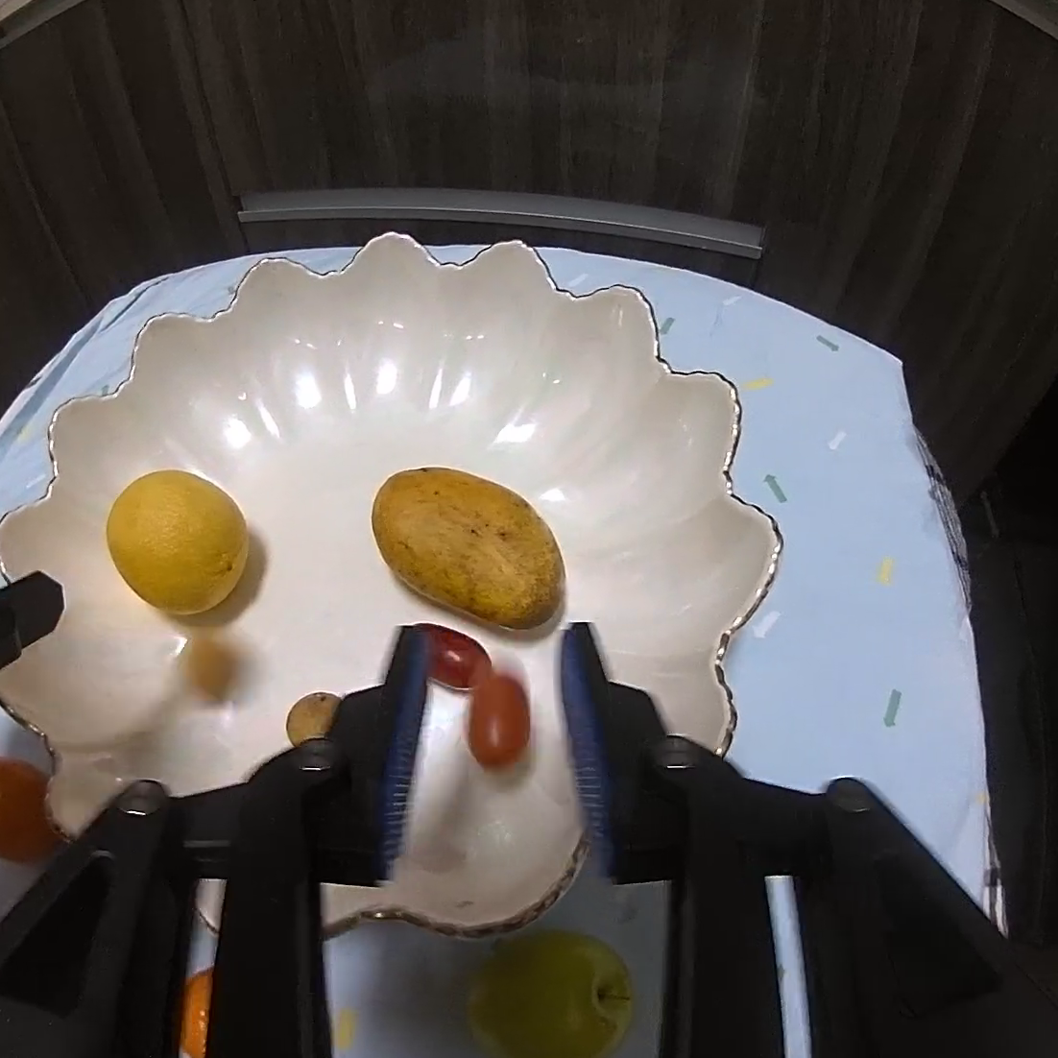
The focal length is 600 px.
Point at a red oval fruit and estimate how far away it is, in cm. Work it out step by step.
Location: (496, 711)
Endpoints: (468, 720), (529, 720)
Size in pixels = 529 - 468 = 61 px
Physical size ≈ 1.9 cm
Distance = focal length × physical size / size in pixels = 600 × 1.9 / 61 = 18.7 cm
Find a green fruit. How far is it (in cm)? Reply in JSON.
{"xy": [571, 975], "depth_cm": 11.5}
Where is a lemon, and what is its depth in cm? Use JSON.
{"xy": [177, 534], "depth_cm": 18.9}
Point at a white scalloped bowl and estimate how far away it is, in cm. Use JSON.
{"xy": [321, 386], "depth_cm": 27.5}
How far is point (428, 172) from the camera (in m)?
0.532
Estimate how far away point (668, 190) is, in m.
0.493
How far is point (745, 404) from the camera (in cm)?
28.2
